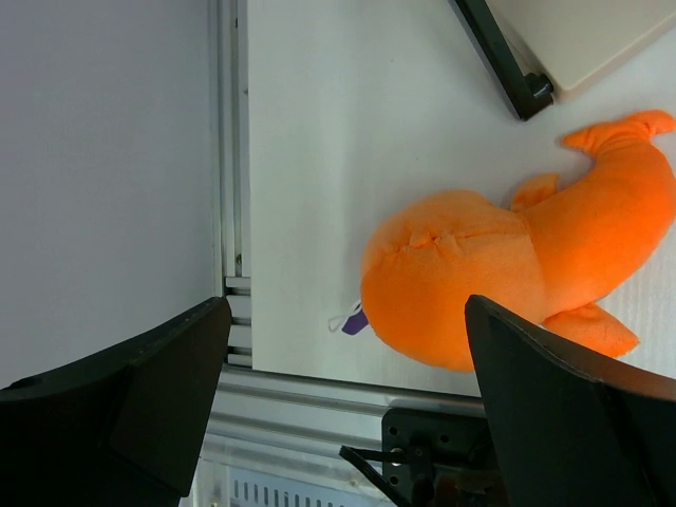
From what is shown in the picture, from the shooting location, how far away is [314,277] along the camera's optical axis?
1.181ft

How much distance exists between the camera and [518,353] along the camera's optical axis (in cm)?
10.3

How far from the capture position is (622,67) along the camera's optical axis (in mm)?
268

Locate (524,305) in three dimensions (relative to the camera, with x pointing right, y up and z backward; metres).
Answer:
(0.097, -0.028, -0.221)

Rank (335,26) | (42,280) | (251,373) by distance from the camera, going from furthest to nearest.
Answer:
(251,373) → (335,26) → (42,280)

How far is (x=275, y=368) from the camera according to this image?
37.8 cm

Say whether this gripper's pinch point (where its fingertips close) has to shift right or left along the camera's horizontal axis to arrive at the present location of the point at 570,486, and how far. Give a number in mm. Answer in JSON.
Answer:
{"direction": "right", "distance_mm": 43}

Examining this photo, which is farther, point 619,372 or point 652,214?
point 652,214

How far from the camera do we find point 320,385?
14.23 inches

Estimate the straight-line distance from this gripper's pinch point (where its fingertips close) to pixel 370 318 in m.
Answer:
0.112

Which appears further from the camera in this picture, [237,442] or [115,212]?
[237,442]

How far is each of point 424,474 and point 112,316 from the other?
286 mm

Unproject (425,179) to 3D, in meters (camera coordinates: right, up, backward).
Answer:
(0.063, 0.058, -0.320)

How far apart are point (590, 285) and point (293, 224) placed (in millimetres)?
234

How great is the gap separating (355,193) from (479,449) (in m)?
0.215

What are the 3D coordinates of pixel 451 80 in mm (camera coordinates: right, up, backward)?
(82, 131, -310)

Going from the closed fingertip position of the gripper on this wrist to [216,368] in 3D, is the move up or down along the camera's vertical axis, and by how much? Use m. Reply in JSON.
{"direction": "down", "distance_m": 0.018}

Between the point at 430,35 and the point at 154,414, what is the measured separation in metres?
0.320

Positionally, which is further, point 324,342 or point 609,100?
point 324,342

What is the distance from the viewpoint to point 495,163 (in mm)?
300

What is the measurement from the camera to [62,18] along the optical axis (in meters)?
0.304

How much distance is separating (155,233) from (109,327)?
9.4cm

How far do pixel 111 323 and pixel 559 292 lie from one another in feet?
1.110

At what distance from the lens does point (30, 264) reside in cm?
28.5

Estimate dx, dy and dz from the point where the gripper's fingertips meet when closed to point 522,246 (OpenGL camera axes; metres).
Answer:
(0.095, 0.023, -0.072)

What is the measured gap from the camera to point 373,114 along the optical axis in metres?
0.334

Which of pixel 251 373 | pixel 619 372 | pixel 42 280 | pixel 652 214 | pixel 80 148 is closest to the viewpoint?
pixel 619 372
